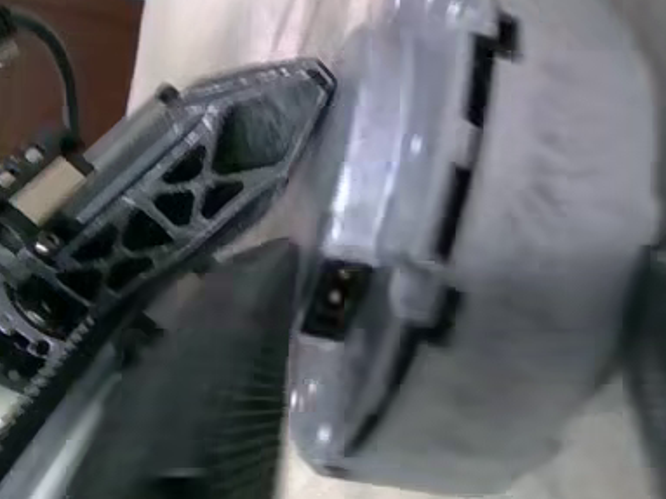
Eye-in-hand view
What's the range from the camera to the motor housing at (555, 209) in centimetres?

8.4 cm.

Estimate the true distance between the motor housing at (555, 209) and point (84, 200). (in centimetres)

10.0 cm.

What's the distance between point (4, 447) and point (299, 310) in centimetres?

8.3 cm.

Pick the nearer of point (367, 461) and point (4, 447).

Point (367, 461).

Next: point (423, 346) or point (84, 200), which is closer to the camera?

Point (423, 346).

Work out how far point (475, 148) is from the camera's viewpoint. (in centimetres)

8.2 cm.

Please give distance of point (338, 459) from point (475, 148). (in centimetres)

4.6 cm.

